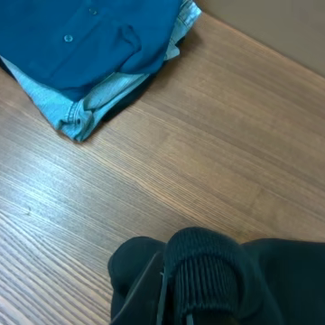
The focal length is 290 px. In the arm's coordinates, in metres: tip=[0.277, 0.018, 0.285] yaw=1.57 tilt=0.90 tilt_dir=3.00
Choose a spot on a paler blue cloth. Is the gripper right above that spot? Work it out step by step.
Paler blue cloth: pixel (83, 104)
Where the gripper would land: (134, 288)
Error right in the picture ≈ -0.089 m
Error up in the picture ≈ 0.235 m
Picture right, in the arm's axes = (cos(yaw), sin(yaw)) = (cos(1.57), sin(1.57)) = (0.001, 1.000)
Picture up, in the arm's axes = (-sin(yaw), cos(yaw)) = (-1.000, 0.001)
Move = error right × picture right + error up × picture up = -0.089 × (0.001, 1.000) + 0.235 × (-1.000, 0.001) = (-0.235, -0.089) m
Target = tip + move = (0.277, 0.018) + (-0.235, -0.089) = (0.042, -0.071) m
Length of the move = √((-0.235)² + (-0.089)²) = 0.251 m
Lined up (within 0.02 m)? 0.251 ≥ 0.02, so no
